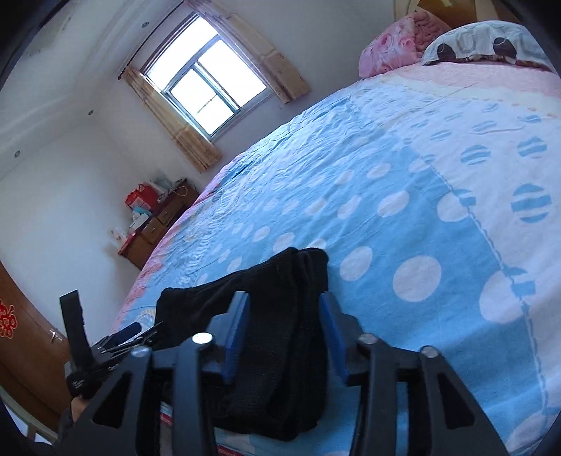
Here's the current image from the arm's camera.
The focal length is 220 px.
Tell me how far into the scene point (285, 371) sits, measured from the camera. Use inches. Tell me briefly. Along the camera's viewing axis, point (285, 371) is 4.1 in out.
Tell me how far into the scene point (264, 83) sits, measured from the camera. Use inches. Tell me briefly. Along the camera's viewing axis, point (264, 83) is 71.6 in out.
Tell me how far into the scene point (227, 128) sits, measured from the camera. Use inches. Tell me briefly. Along the camera's viewing axis, point (227, 128) is 88.1 in out.
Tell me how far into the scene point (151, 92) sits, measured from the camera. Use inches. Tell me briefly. Along the camera's viewing axis, point (151, 92) is 70.8 in out.
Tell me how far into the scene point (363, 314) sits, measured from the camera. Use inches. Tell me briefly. Along the camera's viewing axis, point (363, 314) is 5.0 in out.
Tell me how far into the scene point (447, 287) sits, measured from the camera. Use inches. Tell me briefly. Along the camera's viewing axis, point (447, 287) is 3.5 in out.
